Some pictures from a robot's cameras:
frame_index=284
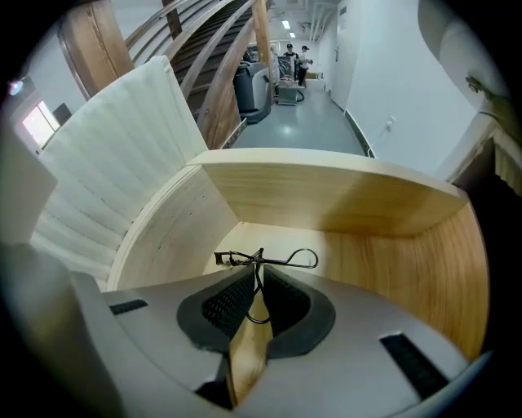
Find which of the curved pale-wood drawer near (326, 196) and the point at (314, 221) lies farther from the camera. point at (314, 221)
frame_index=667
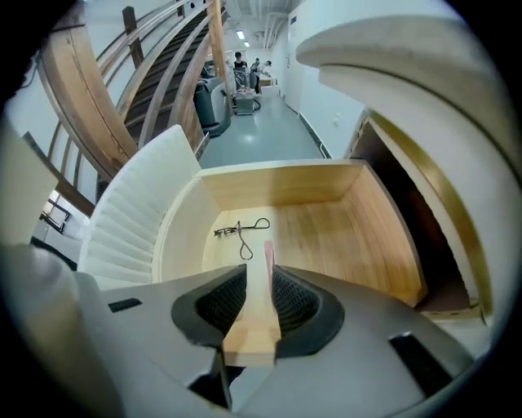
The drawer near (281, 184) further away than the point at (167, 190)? Yes
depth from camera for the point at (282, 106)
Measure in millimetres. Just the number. 2290
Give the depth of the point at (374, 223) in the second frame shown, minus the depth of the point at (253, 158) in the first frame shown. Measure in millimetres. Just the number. 74
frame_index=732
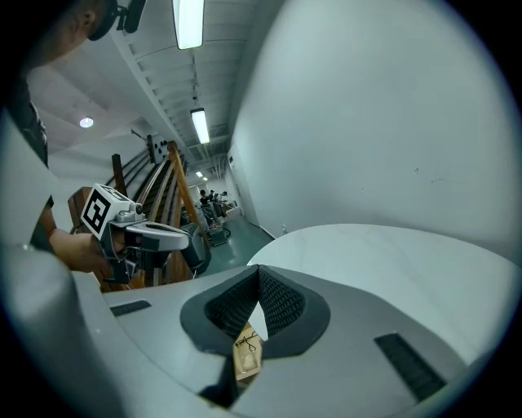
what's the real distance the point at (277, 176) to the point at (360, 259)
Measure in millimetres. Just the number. 1091
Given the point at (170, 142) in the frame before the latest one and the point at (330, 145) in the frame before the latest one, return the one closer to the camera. point at (170, 142) in the frame before the latest one
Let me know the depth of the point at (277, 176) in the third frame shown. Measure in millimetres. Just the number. 1271
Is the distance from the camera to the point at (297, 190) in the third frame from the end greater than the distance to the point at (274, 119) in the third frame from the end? No
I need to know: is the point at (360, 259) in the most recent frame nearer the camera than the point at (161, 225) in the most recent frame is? No
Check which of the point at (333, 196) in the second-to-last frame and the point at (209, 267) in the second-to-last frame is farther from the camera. point at (333, 196) in the second-to-last frame
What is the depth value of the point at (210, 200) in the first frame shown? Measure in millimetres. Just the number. 113
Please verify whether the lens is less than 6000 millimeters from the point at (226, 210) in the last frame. Yes
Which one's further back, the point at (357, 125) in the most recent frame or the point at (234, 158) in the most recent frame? point at (234, 158) in the most recent frame
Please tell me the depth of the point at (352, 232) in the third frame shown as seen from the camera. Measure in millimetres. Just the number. 441
